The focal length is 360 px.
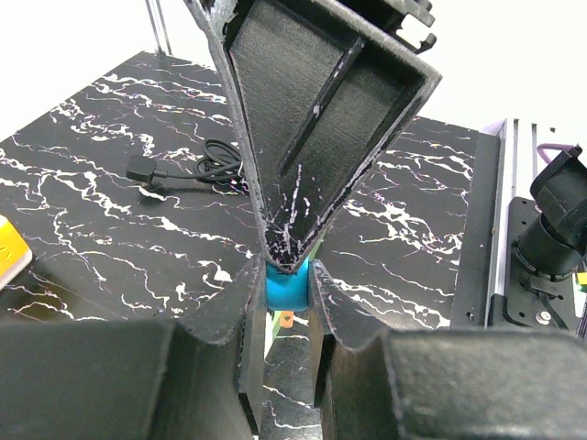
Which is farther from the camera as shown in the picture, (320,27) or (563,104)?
(563,104)

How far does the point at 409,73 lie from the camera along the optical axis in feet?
0.355

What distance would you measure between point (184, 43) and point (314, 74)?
0.788 meters

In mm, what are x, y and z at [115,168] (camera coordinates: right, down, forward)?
(-267, -82, 529)

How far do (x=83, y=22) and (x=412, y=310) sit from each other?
718 millimetres

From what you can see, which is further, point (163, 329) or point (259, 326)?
point (259, 326)

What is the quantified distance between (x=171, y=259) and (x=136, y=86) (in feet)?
1.375

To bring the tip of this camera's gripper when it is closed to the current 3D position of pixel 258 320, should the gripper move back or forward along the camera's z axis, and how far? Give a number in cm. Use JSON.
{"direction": "back", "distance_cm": 5.3}

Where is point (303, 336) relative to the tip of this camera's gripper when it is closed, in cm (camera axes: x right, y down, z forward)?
(1.1, 9.9, 22.3)

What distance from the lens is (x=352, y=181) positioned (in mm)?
126

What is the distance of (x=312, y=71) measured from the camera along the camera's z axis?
4.59 inches

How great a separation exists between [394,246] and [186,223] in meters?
0.268

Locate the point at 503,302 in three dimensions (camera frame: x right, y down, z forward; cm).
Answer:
(23.6, 9.0, 39.9)

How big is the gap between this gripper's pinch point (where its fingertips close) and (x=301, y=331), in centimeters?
24.5

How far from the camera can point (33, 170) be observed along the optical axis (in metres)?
0.521

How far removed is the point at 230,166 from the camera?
494 millimetres

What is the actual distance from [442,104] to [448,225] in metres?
0.297

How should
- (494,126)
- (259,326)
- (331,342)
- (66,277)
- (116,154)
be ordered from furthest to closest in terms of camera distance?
(494,126), (116,154), (66,277), (259,326), (331,342)

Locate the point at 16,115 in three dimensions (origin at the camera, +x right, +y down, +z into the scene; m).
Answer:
(-0.453, -0.176, 0.575)

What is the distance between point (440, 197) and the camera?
506 millimetres

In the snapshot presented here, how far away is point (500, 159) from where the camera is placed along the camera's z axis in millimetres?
577

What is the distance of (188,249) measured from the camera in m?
0.438

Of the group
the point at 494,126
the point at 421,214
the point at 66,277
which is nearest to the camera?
the point at 66,277

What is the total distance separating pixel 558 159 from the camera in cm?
34.1

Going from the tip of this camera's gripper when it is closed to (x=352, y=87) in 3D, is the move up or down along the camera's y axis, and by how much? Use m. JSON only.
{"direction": "up", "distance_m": 0.064}

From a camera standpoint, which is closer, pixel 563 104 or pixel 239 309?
pixel 239 309
